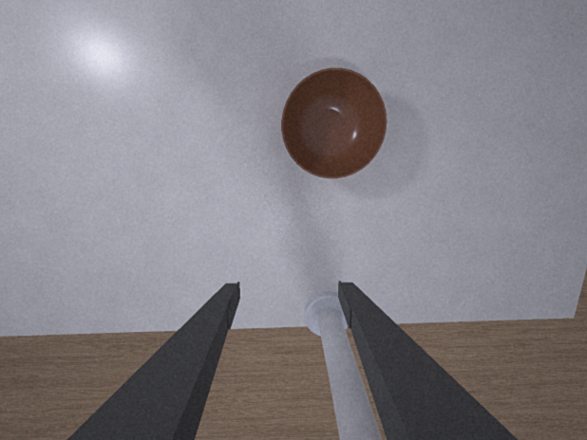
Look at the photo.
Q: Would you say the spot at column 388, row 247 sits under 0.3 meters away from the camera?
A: no
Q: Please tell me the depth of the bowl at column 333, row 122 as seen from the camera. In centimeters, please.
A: 49 centimeters
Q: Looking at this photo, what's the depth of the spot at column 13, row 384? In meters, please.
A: 1.36 meters
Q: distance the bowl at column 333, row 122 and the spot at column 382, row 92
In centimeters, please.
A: 9 centimeters
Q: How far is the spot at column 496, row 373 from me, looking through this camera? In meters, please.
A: 1.46 meters
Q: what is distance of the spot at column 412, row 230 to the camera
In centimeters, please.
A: 54 centimeters
